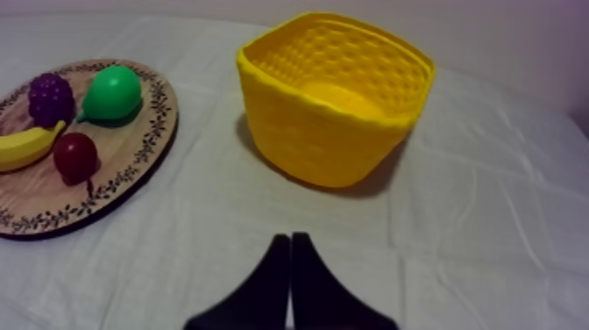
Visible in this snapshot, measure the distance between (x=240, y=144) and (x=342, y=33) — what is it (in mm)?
199

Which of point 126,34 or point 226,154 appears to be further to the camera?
point 126,34

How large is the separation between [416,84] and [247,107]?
8.27 inches

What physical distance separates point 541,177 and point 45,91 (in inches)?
27.06

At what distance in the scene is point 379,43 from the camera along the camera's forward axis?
415mm

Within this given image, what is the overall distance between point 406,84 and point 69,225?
412mm

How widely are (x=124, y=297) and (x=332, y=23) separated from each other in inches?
15.24

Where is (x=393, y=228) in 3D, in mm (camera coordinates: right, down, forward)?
(88, 62, 328)

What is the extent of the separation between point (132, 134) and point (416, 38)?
0.499m

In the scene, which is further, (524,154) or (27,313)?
(524,154)

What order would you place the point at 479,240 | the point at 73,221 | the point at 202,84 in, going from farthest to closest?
1. the point at 202,84
2. the point at 479,240
3. the point at 73,221

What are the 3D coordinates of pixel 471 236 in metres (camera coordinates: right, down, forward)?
(0.185, 0.077, 0.338)

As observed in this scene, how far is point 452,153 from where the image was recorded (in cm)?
43.2

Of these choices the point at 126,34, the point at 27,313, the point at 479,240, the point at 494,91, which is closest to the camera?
the point at 27,313

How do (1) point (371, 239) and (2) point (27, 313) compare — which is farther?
(1) point (371, 239)

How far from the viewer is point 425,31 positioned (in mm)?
559

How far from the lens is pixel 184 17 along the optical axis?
0.572 metres

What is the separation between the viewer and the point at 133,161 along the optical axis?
309 mm

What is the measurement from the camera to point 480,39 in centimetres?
54.9

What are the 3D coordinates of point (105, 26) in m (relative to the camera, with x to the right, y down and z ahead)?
(-0.369, -0.259, 0.516)

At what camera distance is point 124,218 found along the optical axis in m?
0.277

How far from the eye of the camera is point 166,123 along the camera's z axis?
1.151ft

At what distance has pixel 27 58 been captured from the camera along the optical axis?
419 millimetres
